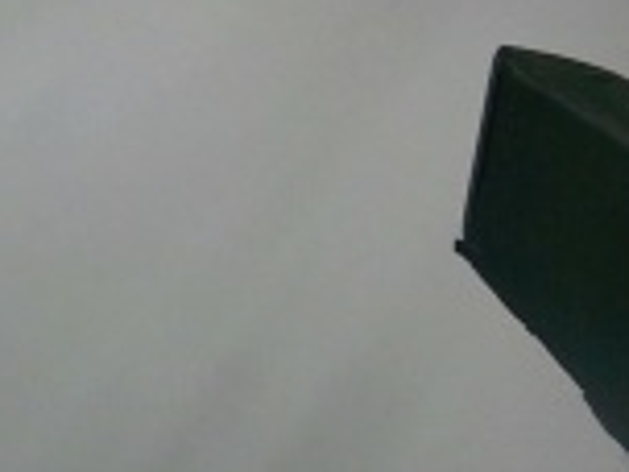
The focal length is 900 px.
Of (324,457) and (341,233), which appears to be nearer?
(324,457)

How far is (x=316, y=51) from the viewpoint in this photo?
254 mm

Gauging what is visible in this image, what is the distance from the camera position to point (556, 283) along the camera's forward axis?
0.102 metres

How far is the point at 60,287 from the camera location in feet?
0.666

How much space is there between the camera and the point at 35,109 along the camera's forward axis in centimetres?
22.7

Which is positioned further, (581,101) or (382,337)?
(382,337)

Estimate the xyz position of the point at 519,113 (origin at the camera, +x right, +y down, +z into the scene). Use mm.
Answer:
(21, -13, 103)

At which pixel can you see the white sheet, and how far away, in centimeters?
(97, 64), 23.8 centimeters

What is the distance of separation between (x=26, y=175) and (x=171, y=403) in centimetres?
6.8

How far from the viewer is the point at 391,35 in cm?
26.3

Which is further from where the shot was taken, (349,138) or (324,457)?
(349,138)

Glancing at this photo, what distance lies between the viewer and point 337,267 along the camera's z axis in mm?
220

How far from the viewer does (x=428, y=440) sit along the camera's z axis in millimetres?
203

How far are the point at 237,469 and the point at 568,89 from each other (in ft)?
0.387

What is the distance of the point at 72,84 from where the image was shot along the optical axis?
0.765 ft

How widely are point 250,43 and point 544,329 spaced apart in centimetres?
16.6

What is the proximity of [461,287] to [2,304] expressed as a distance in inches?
4.19

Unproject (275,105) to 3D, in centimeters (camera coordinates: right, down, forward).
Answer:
(-1.1, -3.5, 24.2)
